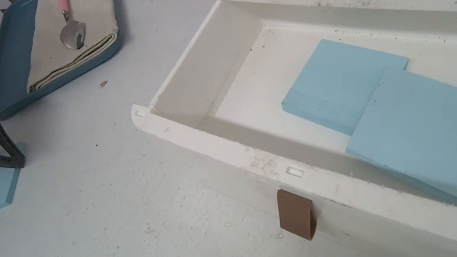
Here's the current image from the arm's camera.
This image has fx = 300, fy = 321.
width of the pale blue sticky note @ (330, 92) in scene:
6 cm
the pale blue sticky note @ (330, 92) observed depth:
24 cm
measured depth of the dark blue tray:
42 cm
